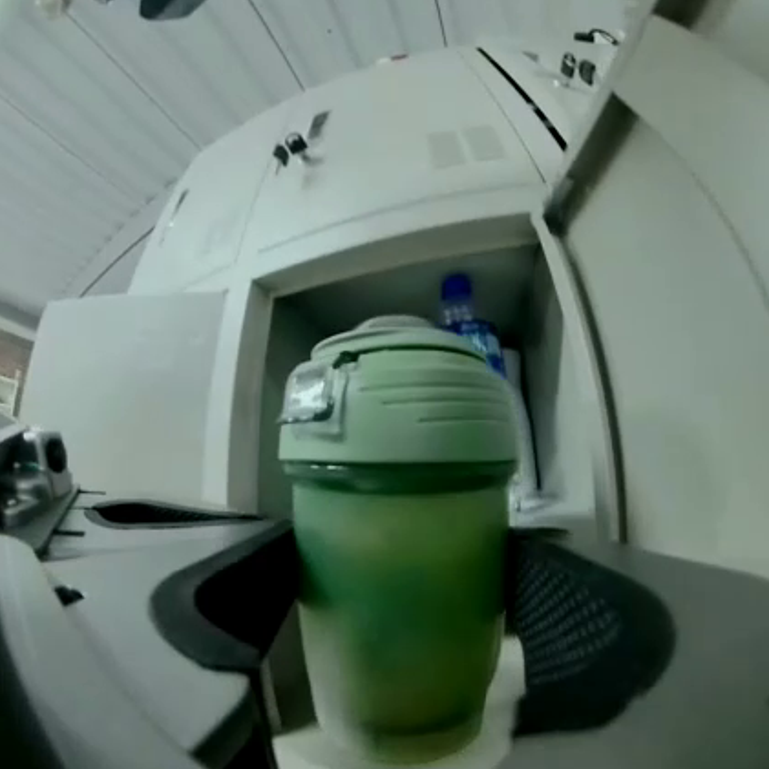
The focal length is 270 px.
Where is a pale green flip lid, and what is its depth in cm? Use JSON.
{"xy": [384, 393], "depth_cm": 6.4}
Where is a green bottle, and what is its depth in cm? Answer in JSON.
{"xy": [400, 424], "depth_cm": 6.3}
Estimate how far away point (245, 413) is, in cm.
20.9
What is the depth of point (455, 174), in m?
0.192
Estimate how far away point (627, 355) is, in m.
0.118
